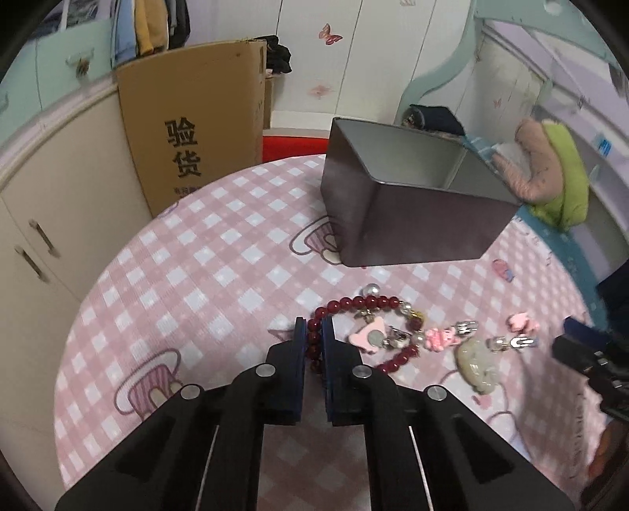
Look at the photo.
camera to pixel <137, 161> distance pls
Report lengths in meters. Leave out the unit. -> 0.628
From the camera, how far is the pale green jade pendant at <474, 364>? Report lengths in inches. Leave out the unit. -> 4.8
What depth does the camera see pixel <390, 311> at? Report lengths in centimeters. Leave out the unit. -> 14.6
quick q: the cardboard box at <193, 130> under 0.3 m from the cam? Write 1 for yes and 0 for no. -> 0
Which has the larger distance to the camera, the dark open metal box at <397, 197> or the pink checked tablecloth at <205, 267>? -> pink checked tablecloth
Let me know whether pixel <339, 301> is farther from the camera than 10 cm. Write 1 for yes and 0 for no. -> 1
